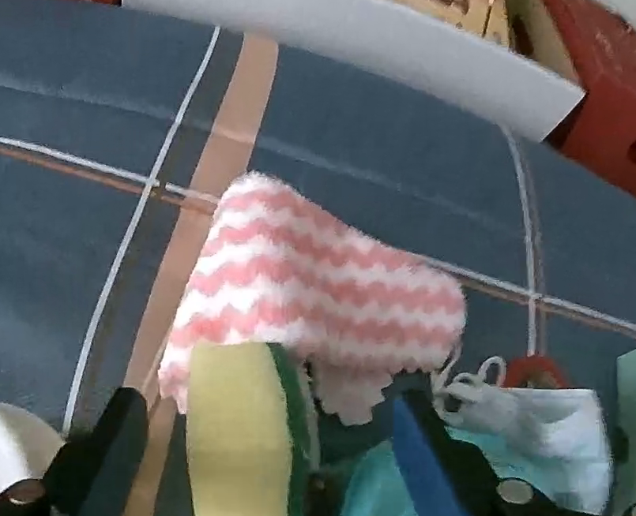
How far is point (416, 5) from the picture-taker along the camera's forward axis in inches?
15.12

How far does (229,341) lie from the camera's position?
17.2 cm

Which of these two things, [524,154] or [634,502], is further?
[524,154]

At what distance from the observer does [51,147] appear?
0.747ft

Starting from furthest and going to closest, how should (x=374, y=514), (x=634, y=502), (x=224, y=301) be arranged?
(x=634, y=502), (x=224, y=301), (x=374, y=514)

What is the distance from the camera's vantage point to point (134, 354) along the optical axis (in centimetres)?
19.8

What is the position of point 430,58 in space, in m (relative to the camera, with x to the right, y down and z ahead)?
(0.093, -0.160, 0.362)

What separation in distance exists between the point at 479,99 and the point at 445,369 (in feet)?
0.834

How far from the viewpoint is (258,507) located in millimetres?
110

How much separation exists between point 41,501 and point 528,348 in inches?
10.58

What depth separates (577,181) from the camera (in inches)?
14.52

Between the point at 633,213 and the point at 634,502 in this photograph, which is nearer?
the point at 634,502

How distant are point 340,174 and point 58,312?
0.562 ft

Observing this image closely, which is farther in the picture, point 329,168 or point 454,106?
point 454,106

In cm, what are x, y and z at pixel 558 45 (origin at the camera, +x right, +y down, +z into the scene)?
(25.2, -21.8, 42.3)

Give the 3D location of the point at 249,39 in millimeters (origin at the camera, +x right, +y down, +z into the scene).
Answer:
(-46, -156, 320)

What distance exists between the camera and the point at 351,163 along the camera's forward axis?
28.7 cm

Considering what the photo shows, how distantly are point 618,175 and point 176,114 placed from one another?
0.483 metres

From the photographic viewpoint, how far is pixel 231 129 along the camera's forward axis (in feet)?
0.890

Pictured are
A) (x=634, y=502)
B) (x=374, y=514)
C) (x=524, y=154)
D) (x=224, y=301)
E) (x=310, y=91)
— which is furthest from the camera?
(x=524, y=154)

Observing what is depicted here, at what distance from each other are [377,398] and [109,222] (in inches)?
6.05

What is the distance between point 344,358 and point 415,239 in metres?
0.102

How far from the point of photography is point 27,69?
246 mm
